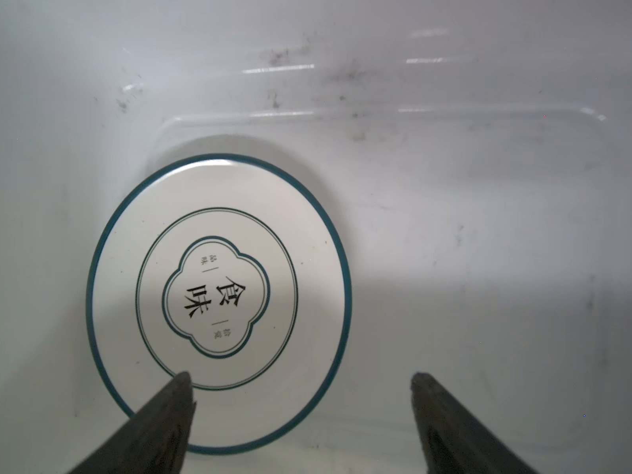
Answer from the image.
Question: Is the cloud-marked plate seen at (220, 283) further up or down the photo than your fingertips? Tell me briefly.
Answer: In the photo, the cloud-marked plate seen at (220, 283) appears further up.

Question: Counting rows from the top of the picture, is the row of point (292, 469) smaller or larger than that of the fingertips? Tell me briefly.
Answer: The row number is larger for point (292, 469).

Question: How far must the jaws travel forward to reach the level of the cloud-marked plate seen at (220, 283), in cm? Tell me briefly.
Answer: 9.2 centimetres forward.

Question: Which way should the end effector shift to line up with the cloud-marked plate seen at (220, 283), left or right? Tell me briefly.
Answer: Should be left.

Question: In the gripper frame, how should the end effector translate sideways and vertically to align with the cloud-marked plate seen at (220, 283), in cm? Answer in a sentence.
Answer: Shift 5.4 centimetres left and 2.5 centimetres down.

